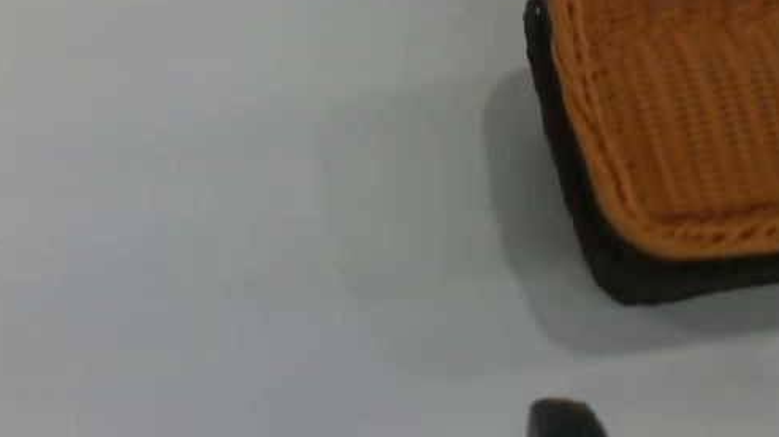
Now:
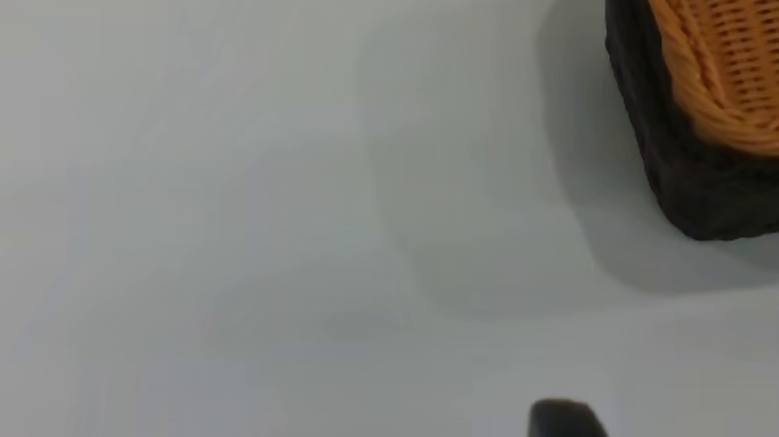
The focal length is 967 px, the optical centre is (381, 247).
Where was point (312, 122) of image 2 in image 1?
[285, 202]
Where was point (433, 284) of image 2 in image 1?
[394, 351]
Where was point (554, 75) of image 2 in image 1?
[501, 156]
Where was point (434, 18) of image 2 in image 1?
[393, 102]
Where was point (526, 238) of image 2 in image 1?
[476, 308]
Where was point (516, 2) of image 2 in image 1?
[467, 87]
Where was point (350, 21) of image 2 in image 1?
[318, 106]
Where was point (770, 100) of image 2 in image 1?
[685, 190]
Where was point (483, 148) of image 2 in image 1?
[438, 224]
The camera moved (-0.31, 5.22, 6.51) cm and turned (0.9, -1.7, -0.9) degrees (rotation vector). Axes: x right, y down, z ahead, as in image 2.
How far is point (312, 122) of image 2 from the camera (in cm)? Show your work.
In image 1: (285, 202)
Lens distortion: small
Corrected for the turn = (285, 202) rotated by (-0.9, 1.7, 0.9) degrees = (315, 216)
Parallax in y = 216 - 122 = 94 px
Pixels from centre = 216 - 247 = -31 px
Depth = (focal length * move down - pixels from centre * move ahead) / parallax = (967 * 5.22 - (-31) * 6.51) / 94 = (5047.74 - (-201.81)) / 94 = 5249.55 / 94 = 55.8 cm
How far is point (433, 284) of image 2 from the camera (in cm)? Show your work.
In image 1: (394, 351)
Lens distortion: small
Corrected for the turn = (394, 351) rotated by (-0.9, 1.7, 0.9) degrees = (421, 367)
Parallax in y = 367 - 284 = 83 px
Pixels from centre = 367 - 247 = 120 px
Depth = (focal length * move down - pixels from centre * move ahead) / parallax = (967 * 5.22 - 120 * 6.51) / 83 = (5047.74 - 781.2) / 83 = 4266.54 / 83 = 51.4 cm
